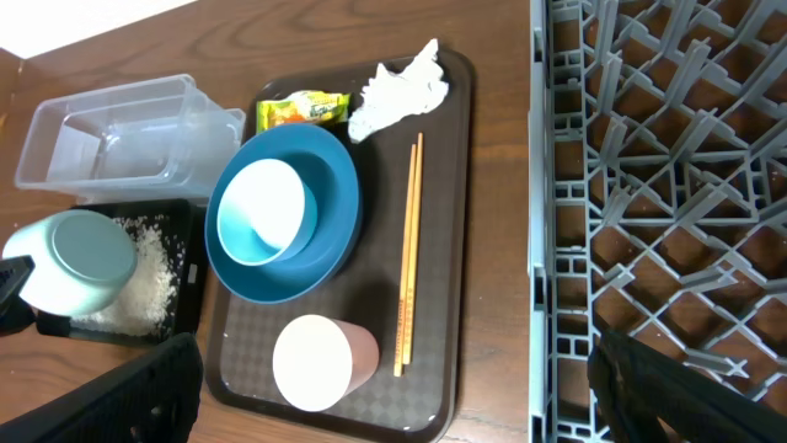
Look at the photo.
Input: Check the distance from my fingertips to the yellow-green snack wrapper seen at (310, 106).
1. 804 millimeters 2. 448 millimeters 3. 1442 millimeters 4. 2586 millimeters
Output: 2.
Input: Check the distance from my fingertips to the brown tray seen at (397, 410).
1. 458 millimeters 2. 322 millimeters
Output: 2.
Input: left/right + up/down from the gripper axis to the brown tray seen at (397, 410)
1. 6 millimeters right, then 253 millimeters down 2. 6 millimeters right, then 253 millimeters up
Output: 1.
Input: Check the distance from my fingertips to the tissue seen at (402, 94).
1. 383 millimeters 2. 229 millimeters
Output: 1.
